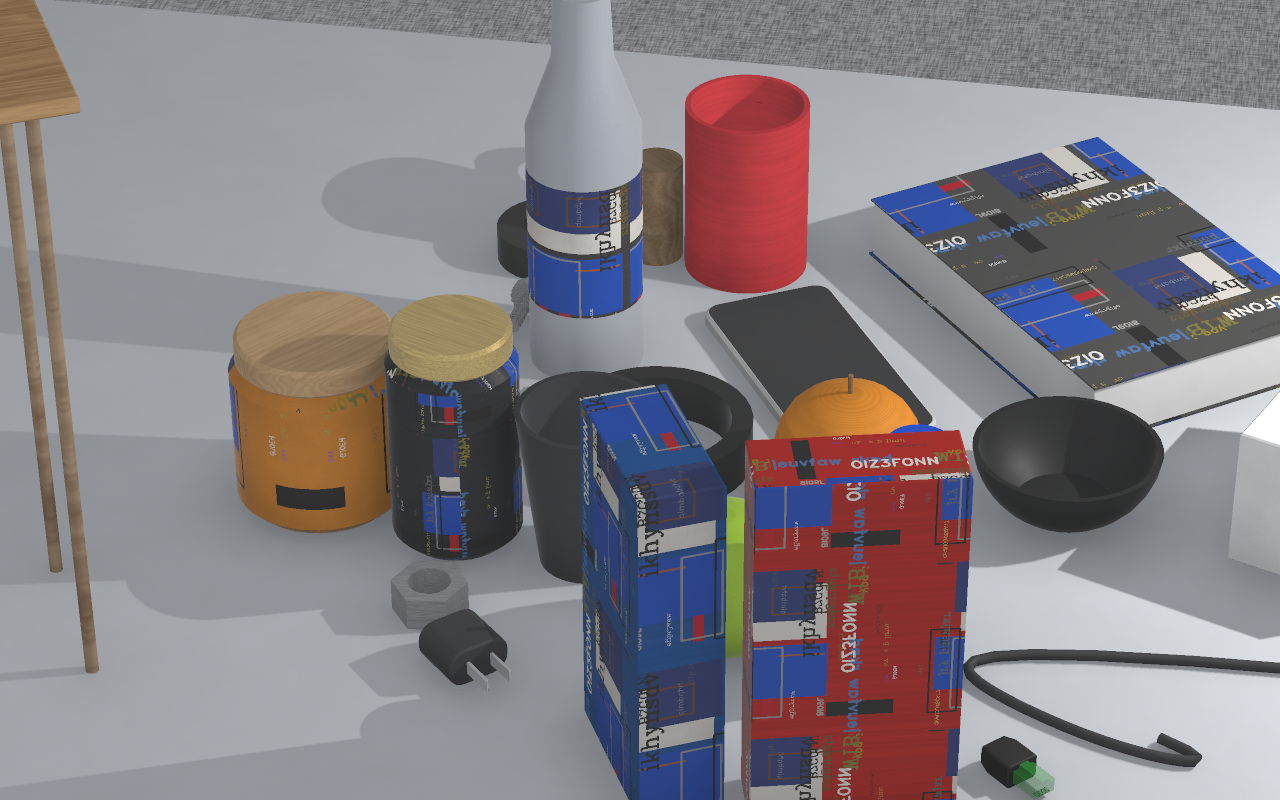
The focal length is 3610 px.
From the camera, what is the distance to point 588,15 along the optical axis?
5.880ft

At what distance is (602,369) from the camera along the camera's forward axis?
1.888 m

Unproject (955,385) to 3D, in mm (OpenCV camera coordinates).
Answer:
(165, -8, 1888)

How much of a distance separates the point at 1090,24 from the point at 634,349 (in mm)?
2301

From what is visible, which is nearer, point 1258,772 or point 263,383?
point 1258,772

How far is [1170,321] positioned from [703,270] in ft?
0.856

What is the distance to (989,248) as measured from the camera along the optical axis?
76.27 inches

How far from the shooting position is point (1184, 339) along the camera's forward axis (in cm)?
185.9

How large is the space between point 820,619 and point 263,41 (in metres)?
0.824

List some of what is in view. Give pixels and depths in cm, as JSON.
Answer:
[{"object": "box", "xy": [854, 616], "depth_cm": 152.5}, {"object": "jar", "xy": [453, 427], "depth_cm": 170.8}]

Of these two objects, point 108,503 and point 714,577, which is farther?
point 108,503

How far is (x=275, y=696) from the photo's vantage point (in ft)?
5.472

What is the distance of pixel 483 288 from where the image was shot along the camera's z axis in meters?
1.973

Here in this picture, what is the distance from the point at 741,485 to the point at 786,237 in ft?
0.648

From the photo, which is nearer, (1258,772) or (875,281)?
(1258,772)

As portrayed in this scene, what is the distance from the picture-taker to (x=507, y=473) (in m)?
1.739

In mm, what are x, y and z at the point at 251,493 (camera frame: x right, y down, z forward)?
(-191, 46, 1776)

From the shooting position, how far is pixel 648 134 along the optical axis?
211.9 cm
